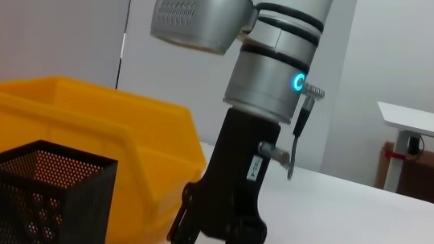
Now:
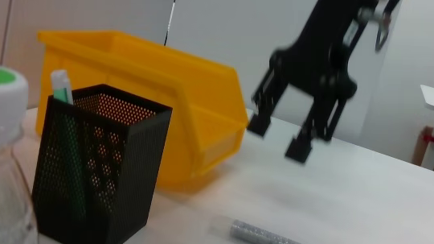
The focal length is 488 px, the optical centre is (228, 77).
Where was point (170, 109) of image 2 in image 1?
[116, 162]
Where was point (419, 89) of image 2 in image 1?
[376, 106]
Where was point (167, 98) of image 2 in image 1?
[114, 147]
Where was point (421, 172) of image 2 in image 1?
[384, 197]
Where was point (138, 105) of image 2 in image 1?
[81, 161]
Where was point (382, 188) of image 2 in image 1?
[346, 219]
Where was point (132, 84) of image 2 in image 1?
[76, 136]
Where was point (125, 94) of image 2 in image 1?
[66, 149]
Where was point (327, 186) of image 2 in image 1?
[291, 222]
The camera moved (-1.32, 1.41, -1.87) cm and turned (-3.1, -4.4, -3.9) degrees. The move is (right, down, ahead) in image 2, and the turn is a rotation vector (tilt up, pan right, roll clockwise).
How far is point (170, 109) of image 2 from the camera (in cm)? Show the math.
Match in image 1: (116, 162)
Lens distortion: small
Without the rotation = (116, 162) rotated by (3.1, 4.4, 3.9) degrees = (151, 128)
Disparity in x = 151 - 170 = -19 px
Pixels from centre = 151 - 228 = -77 px
Depth = (focal length * move right - pixels from centre * move ahead) / disparity = (488 * (-1.32) - (-77) * (-1.87)) / (-19) = (-644.16 - 143.99) / (-19) = -788.15 / (-19) = 41.5 cm
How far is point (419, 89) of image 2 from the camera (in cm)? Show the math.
Match in image 1: (376, 106)
Lens distortion: small
Without the rotation = (376, 106) rotated by (3.1, 4.4, 3.9) degrees = (416, 92)
Disparity in x = 416 - 419 = -3 px, too small to triangulate
Depth by eye ~ 252.5 cm
